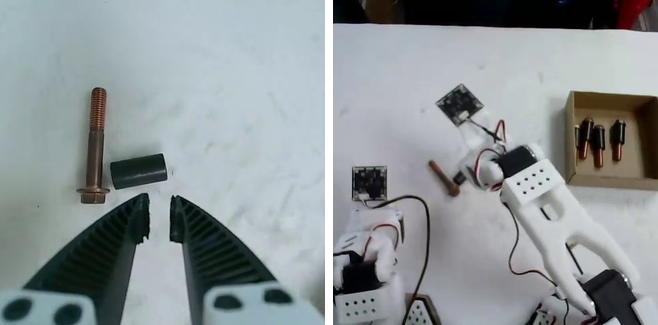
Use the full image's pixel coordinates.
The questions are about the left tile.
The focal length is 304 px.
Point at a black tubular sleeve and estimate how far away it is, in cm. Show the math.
Pixel: (139, 172)
Opposite edges: (111, 176), (165, 166)
Apparent size = √((165 - 111)² + (176 - 166)²) = 55 px
Physical size ≈ 3.5 cm
Distance from the camera = focal length · physical size / apparent size = 304 · 3.5 / 55 = 19.3 cm
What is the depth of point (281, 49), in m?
0.213
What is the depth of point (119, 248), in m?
0.101
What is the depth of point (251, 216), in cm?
20.3
